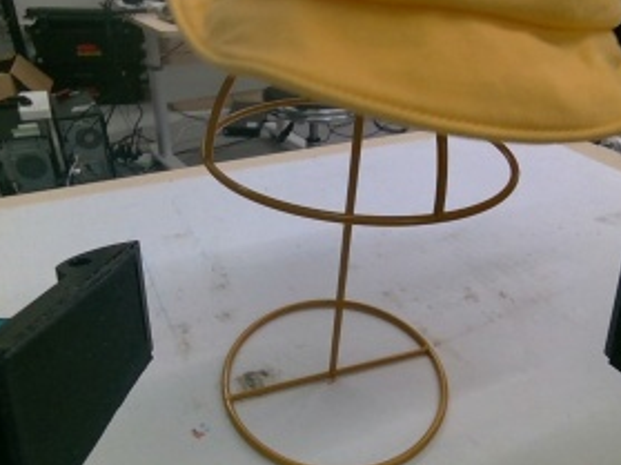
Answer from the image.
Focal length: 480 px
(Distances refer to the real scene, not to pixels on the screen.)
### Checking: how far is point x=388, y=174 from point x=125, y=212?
33.1cm.

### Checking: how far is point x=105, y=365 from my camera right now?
7.5cm.

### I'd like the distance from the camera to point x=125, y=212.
54.3cm.

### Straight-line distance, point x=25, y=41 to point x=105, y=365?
318.8cm.

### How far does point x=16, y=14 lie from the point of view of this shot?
267.1cm.

